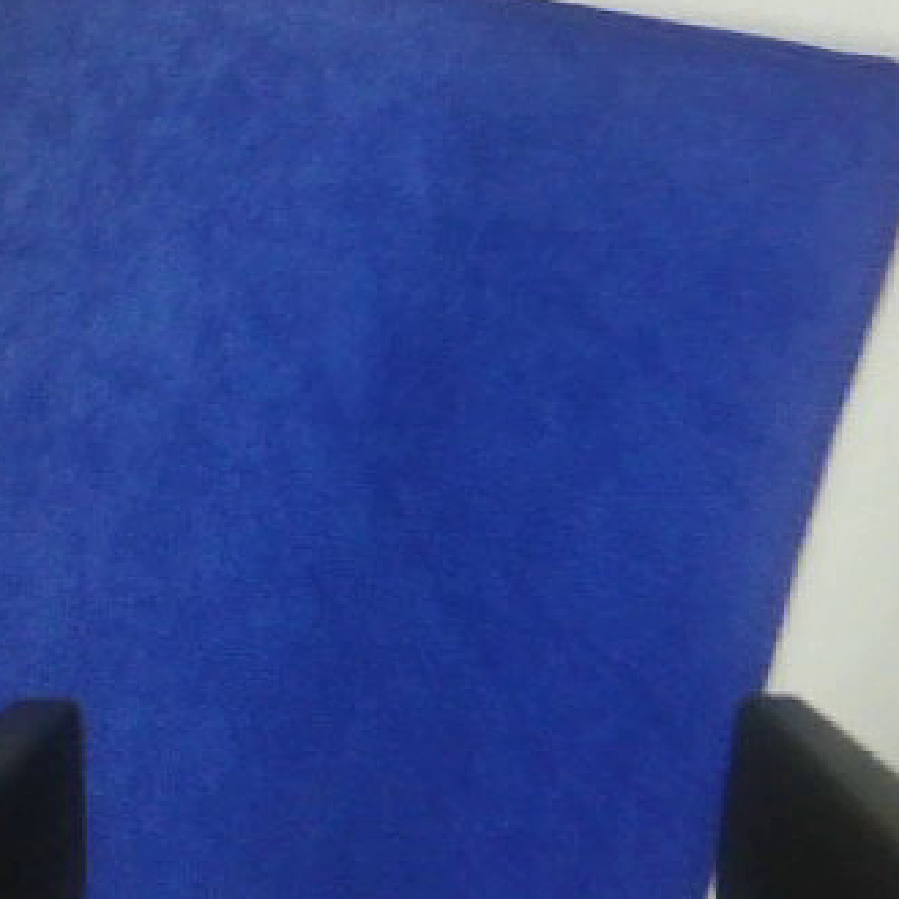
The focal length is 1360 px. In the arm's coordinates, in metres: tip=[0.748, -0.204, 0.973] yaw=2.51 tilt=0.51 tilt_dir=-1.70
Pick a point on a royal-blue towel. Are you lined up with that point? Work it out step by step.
Royal-blue towel: pixel (304, 364)
Where the gripper would land: (622, 634)
Gap right in the picture ≈ -0.087 m
Gap up in the picture ≈ 0.074 m
Picture right, in the arm's axes = (cos(yaw), sin(yaw)) = (cos(2.51), sin(2.51)) = (-0.807, 0.590)
Picture up, in the arm's axes = (-sin(yaw), cos(yaw)) = (-0.590, -0.807)
Move = gap right × picture right + gap up × picture up = -0.087 × (-0.807, 0.590) + 0.074 × (-0.590, -0.807) = (0.027, -0.111) m
New position = tip + move = (0.748, -0.204) + (0.027, -0.111) = (0.775, -0.315) m
Distance to move = √(0.027² + (-0.111)²) = 0.114 m
Lined up (within 0.02 m)? 0.114 ≥ 0.02, so no
